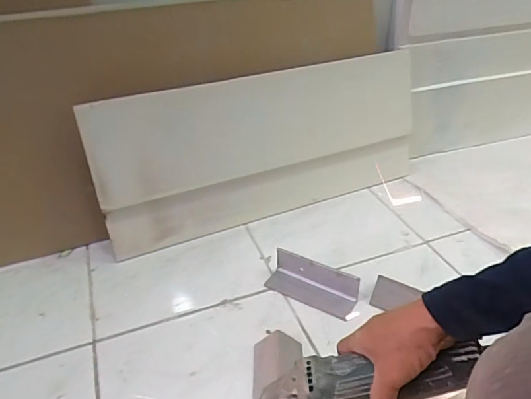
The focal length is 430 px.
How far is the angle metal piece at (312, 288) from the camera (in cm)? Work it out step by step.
Edges: (275, 270), (357, 301)
Real size ≈ 14.5 cm
Size in pixels = √((357 - 275)² + (301 - 270)²) = 88 px
Depth = focal length × real size / size in pixels = 430 × 14.5 / 88 = 70.9 cm
